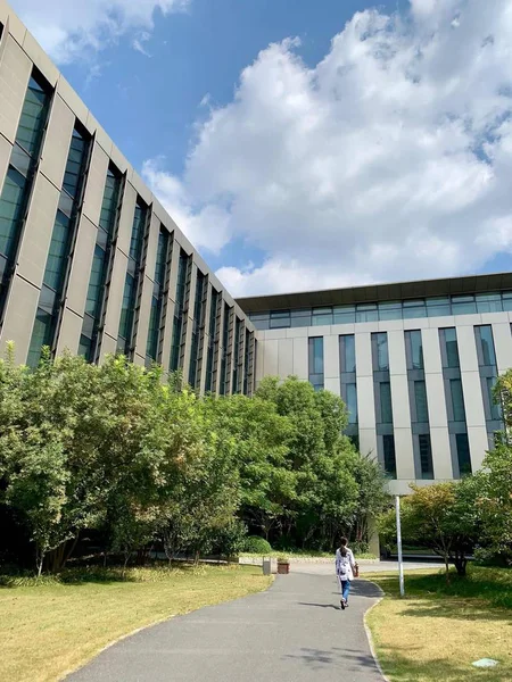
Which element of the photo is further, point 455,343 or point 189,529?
point 455,343

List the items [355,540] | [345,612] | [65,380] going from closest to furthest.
[345,612] → [65,380] → [355,540]

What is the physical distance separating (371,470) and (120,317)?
2041 centimetres

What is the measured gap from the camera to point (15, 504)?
44.2 ft

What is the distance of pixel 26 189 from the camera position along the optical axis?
17.9 m

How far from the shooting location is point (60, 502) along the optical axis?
43.0 feet

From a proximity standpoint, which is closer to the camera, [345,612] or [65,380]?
[345,612]

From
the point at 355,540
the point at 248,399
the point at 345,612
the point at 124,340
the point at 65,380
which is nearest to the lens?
the point at 345,612

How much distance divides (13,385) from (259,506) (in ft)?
52.0

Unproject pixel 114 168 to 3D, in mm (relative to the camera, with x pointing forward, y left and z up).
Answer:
(23812, 6616, 8051)

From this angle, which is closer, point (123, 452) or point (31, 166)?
point (123, 452)

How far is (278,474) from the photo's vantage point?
1038 inches

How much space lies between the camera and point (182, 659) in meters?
6.87

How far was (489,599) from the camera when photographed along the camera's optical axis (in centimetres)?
1394

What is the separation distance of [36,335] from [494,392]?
15635mm

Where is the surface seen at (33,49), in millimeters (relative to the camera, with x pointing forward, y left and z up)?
(18203, 7942, 10420)

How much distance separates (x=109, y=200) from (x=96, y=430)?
1273cm

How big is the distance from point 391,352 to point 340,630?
31.8 meters

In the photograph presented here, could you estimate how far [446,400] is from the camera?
3728 centimetres

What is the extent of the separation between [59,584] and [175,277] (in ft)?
59.4

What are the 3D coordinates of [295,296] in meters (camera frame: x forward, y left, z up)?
(43.41, -3.34, 3.83)

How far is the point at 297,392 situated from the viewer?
32844 mm

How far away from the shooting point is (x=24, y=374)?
14812mm
